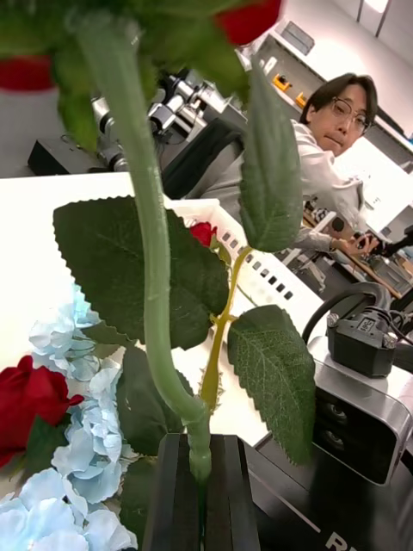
range to point (89, 506):
9.4 inches
point (96, 493) distance to camera:
9.6 inches
point (46, 454) distance to camera:
10.0 inches
viewer distance to point (98, 466):
10.3 inches
